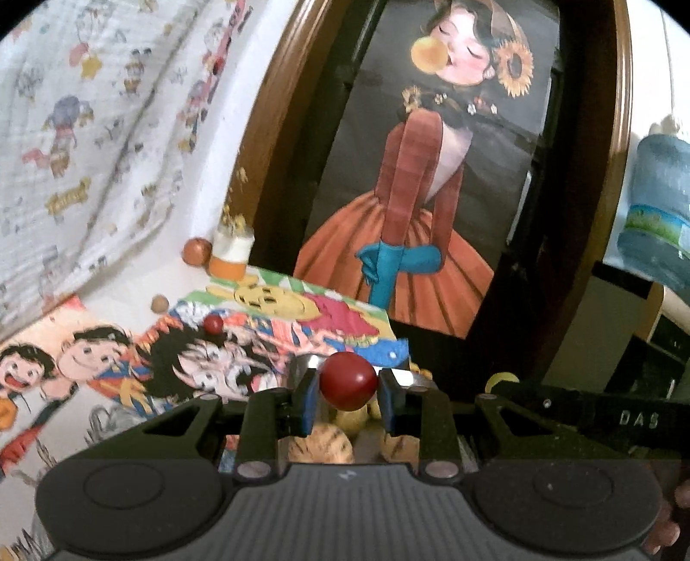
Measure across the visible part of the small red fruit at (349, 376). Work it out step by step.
True size ≈ 2.6 cm
Endpoints: (327, 402), (365, 360)
Size in pixels = √((365 − 327)² + (402 − 360)²) = 57 px
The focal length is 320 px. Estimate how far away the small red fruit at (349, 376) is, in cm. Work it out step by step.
Distance = focal length × true size / size in pixels = 320 × 2.6 / 57 = 14.6 cm
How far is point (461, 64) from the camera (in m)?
0.731
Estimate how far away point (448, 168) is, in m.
0.837
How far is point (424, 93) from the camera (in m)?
0.766
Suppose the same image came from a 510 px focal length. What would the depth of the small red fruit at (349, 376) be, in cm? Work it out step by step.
Distance = focal length × true size / size in pixels = 510 × 2.6 / 57 = 23.3 cm
